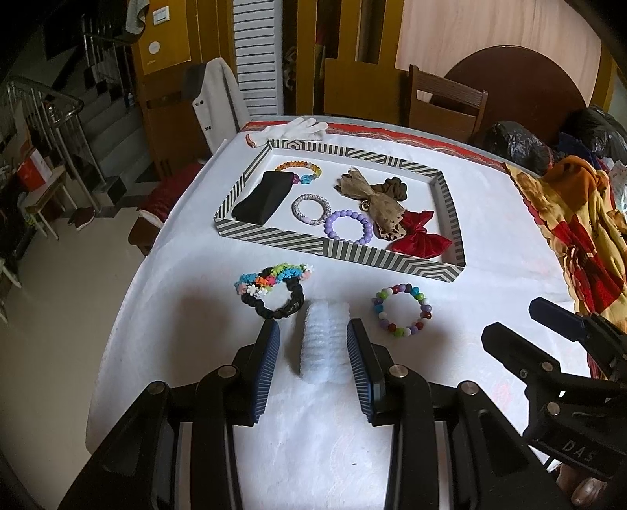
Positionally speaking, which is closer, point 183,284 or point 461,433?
point 461,433

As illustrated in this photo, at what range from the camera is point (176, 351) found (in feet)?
0.728

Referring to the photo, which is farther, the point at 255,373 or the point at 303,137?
the point at 303,137

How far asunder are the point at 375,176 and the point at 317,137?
175 millimetres

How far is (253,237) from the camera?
1.000 ft

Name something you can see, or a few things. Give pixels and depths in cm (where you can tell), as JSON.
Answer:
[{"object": "purple bracelet", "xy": [347, 228]}, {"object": "red bow", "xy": [416, 236], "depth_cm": 30.7}, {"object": "white fluffy band", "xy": [324, 342]}, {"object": "striped tray", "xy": [334, 249], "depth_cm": 28.8}, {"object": "black scrunchie", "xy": [281, 310], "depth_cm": 25.1}, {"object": "patterned cloth", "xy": [581, 220]}]

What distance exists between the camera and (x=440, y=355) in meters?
0.229

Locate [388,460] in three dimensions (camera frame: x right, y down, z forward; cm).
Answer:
(7.3, 19.7, 16.3)

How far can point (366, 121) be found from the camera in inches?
23.30

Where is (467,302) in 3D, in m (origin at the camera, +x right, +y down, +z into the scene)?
(0.205, 0.061, 0.270)

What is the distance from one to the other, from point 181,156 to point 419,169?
104.0 centimetres

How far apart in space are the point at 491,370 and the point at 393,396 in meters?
0.256

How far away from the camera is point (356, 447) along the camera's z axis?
17.3 centimetres

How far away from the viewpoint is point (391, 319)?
25.6cm

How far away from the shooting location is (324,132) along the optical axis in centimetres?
48.7

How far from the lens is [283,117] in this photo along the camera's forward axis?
0.590 meters

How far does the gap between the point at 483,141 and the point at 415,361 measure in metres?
1.056

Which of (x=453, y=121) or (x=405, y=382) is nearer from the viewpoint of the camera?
(x=405, y=382)
